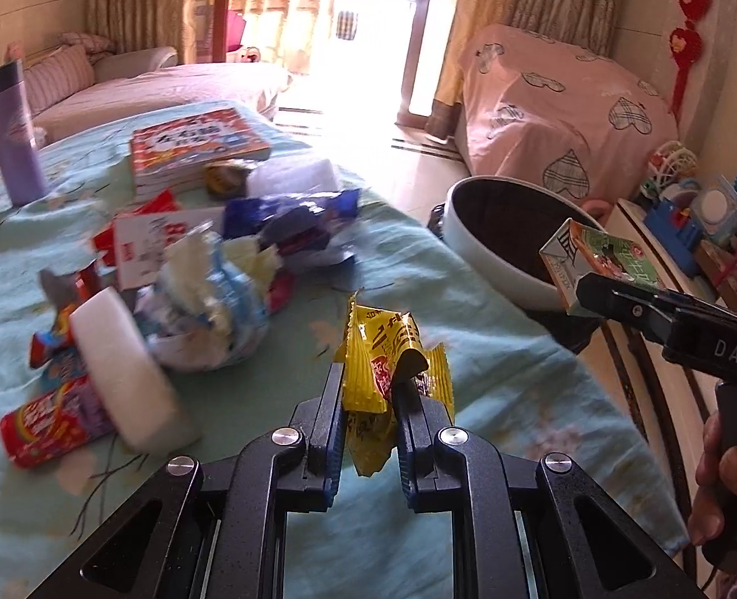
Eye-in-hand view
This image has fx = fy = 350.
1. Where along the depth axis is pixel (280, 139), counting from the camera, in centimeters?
approx. 43.0 centimeters
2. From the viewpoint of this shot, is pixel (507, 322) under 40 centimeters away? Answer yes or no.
yes
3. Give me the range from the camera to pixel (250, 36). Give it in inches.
approx. 102.0 inches
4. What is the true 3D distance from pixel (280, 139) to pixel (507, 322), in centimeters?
approx. 37.8 centimeters
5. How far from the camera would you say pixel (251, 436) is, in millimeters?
approx. 161 millimeters
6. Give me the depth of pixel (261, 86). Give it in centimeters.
approx. 138.0 centimeters
